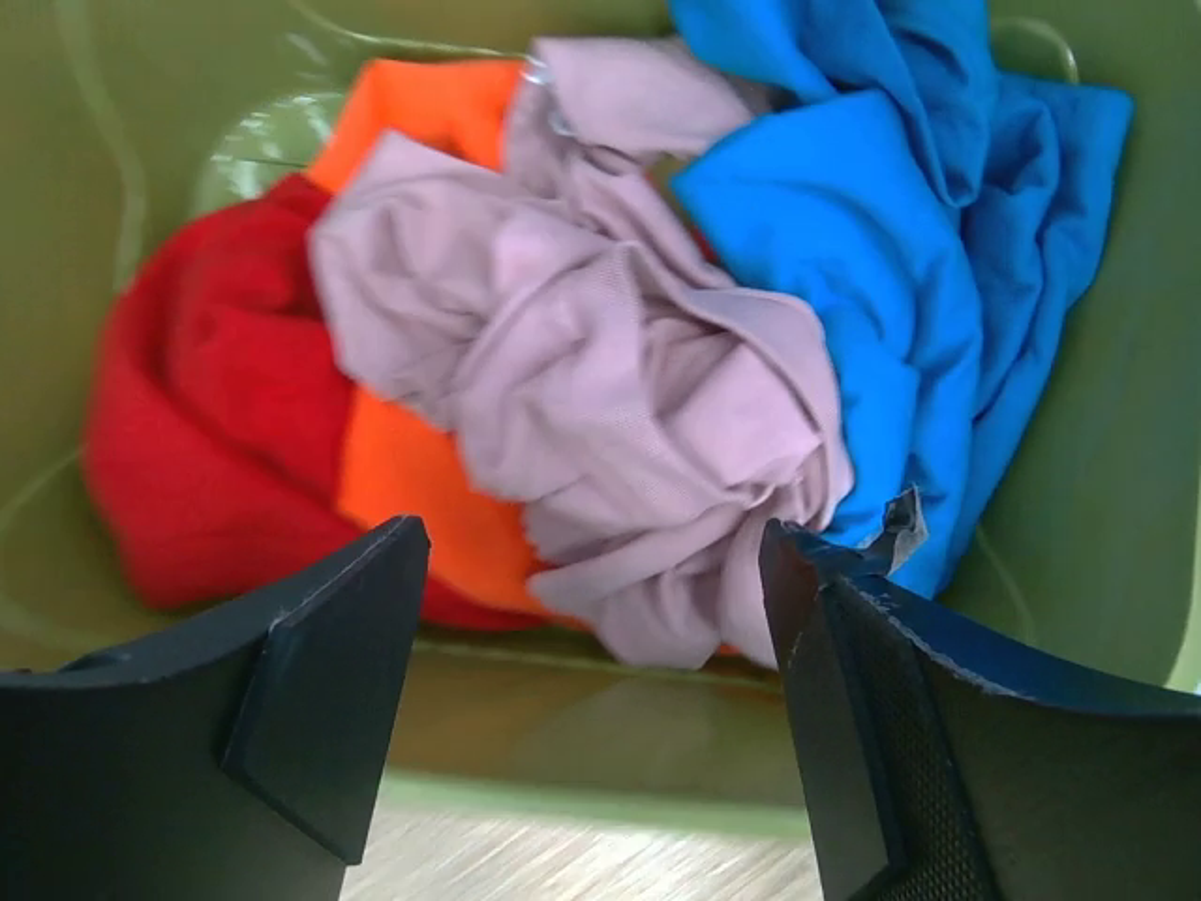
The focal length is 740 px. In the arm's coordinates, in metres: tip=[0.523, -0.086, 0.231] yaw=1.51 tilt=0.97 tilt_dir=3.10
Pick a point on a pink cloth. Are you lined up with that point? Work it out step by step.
Pink cloth: pixel (631, 395)
Where the gripper would land, going straight down: (599, 531)
Error right in the image ≈ 0.010 m
Error up in the image ≈ 0.041 m
Image right, in the arm's axes = (cos(yaw), sin(yaw)) = (cos(1.51), sin(1.51)) = (0.061, 0.998)
Image up, in the arm's axes = (-sin(yaw), cos(yaw)) = (-0.998, 0.061)
Move = error right × image right + error up × image up = 0.010 × (0.061, 0.998) + 0.041 × (-0.998, 0.061) = (-0.040, 0.012) m
Goal = tip + move = (0.523, -0.086) + (-0.040, 0.012) = (0.483, -0.074) m
Distance to move = √((-0.040)² + 0.012²) = 0.042 m
Lined up (within 0.02 m)? 0.042 ≥ 0.02, so no
